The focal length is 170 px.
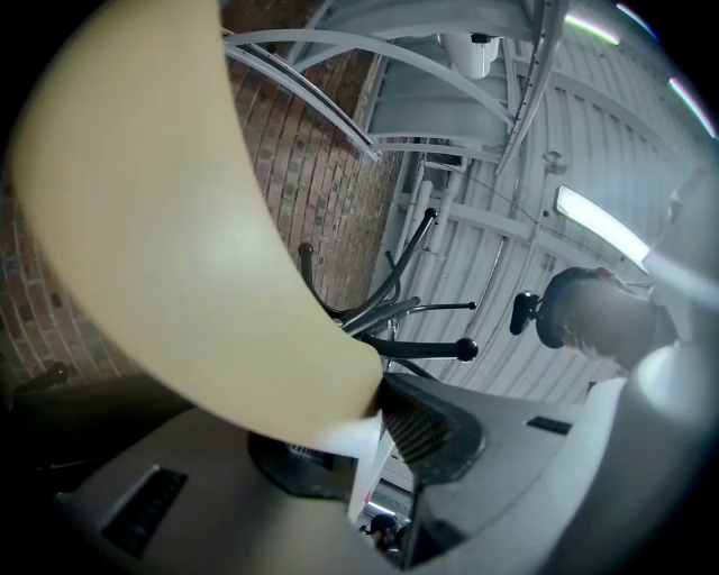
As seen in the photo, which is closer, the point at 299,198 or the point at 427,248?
the point at 299,198

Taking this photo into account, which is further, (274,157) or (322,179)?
(322,179)

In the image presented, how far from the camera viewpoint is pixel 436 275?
1531 mm

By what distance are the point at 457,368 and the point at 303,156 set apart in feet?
6.875

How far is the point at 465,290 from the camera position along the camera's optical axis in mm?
1423

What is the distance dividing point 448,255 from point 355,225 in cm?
96.4

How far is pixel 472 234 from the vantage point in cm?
130.5

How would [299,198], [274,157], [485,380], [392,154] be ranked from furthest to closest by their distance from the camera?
[485,380] > [392,154] > [299,198] > [274,157]

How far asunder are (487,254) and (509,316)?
0.603 m

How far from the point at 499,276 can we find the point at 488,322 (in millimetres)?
436

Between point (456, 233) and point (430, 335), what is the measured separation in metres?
1.038

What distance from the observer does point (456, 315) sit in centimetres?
150.2

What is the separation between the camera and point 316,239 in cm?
75.3

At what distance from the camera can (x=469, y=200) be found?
4.100 feet

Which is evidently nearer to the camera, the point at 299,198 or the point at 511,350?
the point at 299,198

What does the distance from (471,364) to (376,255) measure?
1.453 meters

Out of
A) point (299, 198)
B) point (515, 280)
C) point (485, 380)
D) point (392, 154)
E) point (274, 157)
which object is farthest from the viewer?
point (485, 380)

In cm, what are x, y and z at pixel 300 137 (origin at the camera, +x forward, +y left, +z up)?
(46.6, 21.6, 54.8)

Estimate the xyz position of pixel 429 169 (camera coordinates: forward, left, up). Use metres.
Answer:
(1.153, -0.562, 0.989)

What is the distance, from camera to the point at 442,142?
3.379 feet

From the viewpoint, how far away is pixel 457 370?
155.6 centimetres

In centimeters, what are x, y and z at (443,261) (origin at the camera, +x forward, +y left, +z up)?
(147.5, -76.7, 27.1)

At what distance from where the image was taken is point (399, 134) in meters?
0.541
